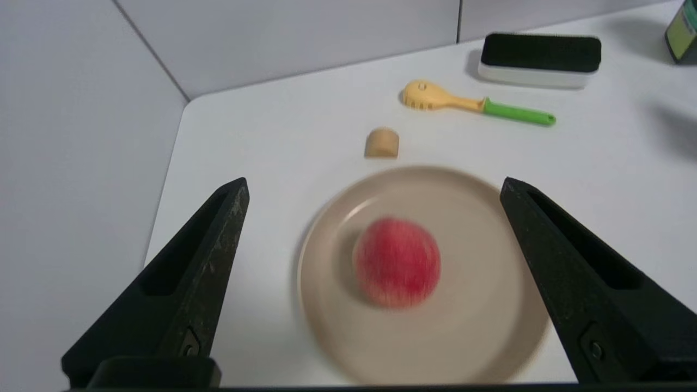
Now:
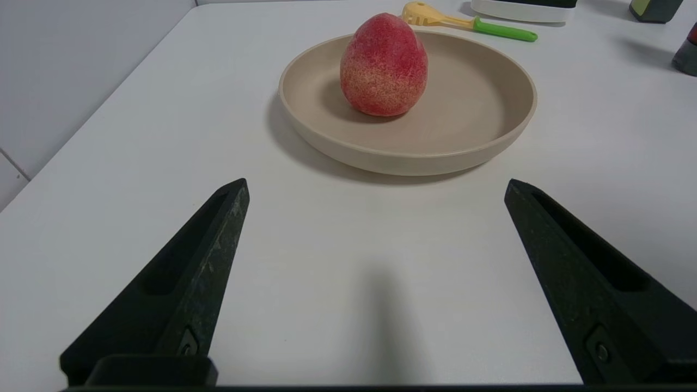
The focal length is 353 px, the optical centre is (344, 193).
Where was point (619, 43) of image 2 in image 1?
[651, 113]
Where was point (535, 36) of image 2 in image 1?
[552, 119]
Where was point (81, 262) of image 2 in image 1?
out of view
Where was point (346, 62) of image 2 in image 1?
[356, 275]
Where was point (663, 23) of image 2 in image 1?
out of view
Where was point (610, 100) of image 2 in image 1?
[637, 228]
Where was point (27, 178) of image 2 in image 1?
out of view
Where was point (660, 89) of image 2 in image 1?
[696, 201]
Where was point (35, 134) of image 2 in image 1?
hidden
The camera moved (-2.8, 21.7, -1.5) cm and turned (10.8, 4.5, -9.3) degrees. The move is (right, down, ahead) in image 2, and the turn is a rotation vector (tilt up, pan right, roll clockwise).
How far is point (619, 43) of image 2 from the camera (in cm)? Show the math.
Match in image 1: (651, 113)
Lens distortion: small
With the camera's turn undone = (651, 113) rotated by (-10.8, -4.5, 9.3) degrees = (605, 228)
Parallax in y = 228 - 43 = 185 px
Pixels from centre = 228 - 193 = 35 px
Depth = (focal length * move down - pixels from centre * move ahead) / parallax = (353 * 21.7 - 35 * (-1.5)) / 185 = (7660.1 - (-52.5)) / 185 = 7712.6 / 185 = 41.7 cm
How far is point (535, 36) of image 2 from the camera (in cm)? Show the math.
Match in image 1: (552, 119)
Lens distortion: small
With the camera's turn undone = (552, 119) rotated by (-10.8, -4.5, 9.3) degrees = (517, 218)
Parallax in y = 218 - 36 = 182 px
Pixels from centre = 218 - 193 = 25 px
Depth = (focal length * move down - pixels from centre * move ahead) / parallax = (353 * 21.7 - 25 * (-1.5)) / 182 = (7660.1 - (-37.5)) / 182 = 7697.6 / 182 = 42.3 cm
